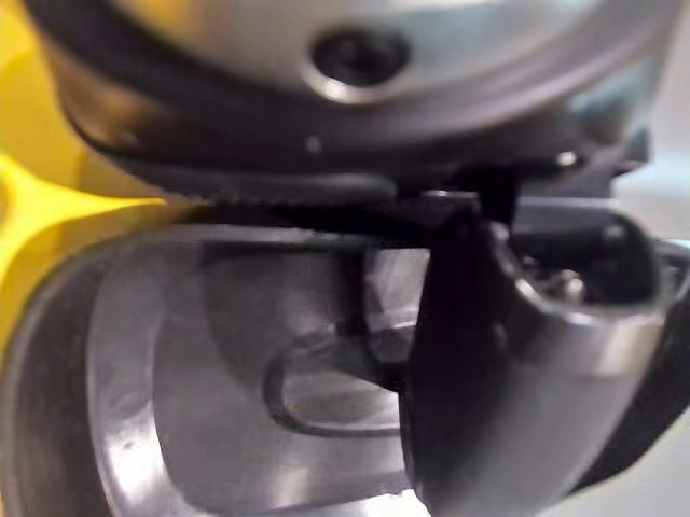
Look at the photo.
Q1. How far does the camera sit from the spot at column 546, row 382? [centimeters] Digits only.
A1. 4.8

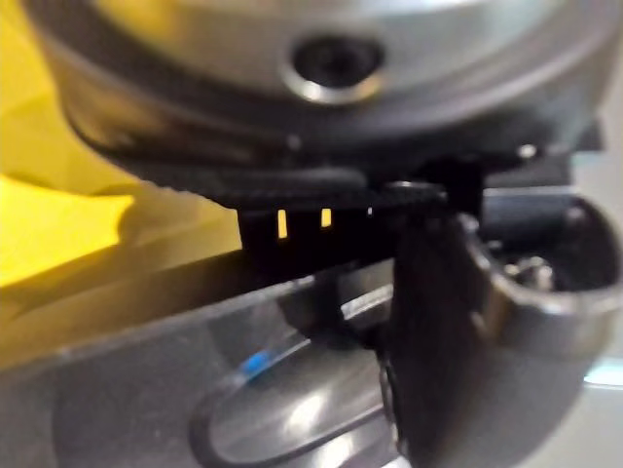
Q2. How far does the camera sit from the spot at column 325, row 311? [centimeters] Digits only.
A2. 8.1

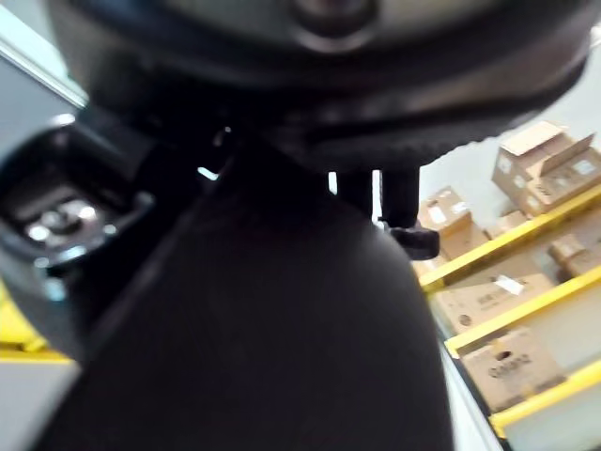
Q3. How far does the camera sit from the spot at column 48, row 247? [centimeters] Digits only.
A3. 4.2

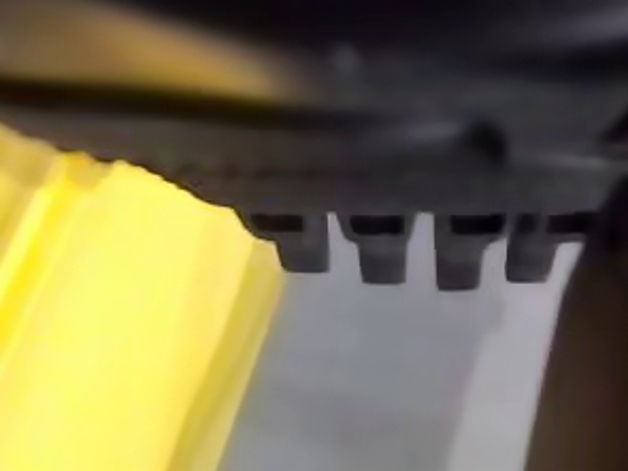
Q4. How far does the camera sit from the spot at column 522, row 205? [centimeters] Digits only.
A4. 7.2

